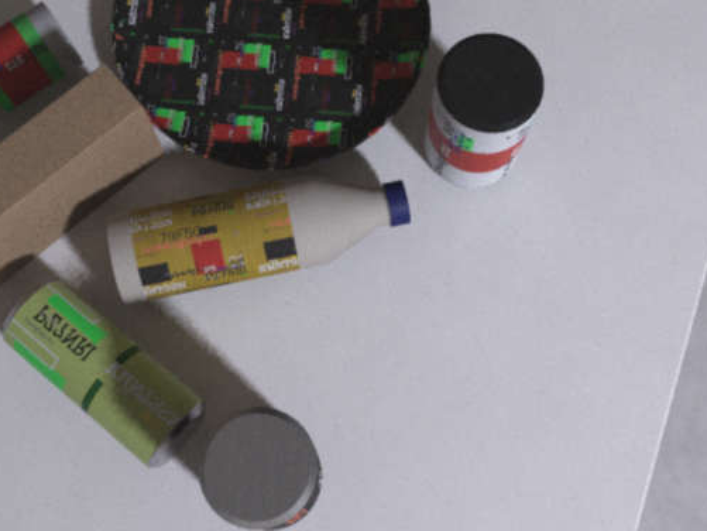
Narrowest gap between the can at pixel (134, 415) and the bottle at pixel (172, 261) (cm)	1.5cm
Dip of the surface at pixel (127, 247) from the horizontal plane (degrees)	3 deg
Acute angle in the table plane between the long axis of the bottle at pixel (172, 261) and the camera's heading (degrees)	77 deg
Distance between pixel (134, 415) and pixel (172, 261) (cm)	9.8cm
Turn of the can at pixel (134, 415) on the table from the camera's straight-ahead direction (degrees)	52 deg
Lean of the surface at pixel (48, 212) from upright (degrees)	0 deg
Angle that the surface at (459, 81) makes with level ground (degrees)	0 deg
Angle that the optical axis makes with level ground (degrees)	77 deg
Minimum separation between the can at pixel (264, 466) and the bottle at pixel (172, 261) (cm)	9.3cm
